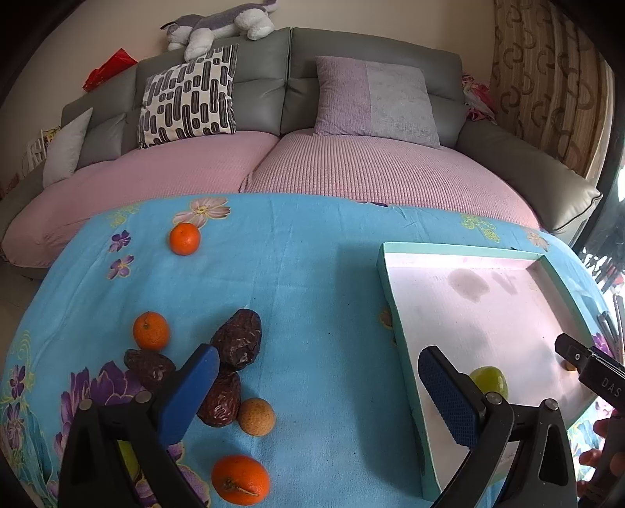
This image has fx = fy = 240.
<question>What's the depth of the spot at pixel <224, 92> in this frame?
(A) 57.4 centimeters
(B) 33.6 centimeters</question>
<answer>(A) 57.4 centimeters</answer>
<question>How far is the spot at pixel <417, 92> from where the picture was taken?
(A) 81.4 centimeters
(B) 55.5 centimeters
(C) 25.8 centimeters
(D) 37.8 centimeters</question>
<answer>(B) 55.5 centimeters</answer>
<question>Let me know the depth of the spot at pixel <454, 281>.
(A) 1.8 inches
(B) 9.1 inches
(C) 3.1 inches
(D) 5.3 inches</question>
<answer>(B) 9.1 inches</answer>
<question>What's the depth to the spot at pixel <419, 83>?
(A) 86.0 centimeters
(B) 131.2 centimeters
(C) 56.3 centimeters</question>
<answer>(C) 56.3 centimeters</answer>
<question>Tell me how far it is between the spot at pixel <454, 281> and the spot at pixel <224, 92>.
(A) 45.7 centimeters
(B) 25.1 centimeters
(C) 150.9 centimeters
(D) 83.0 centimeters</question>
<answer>(D) 83.0 centimeters</answer>
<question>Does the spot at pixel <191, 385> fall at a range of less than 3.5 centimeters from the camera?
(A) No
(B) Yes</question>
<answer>(A) No</answer>
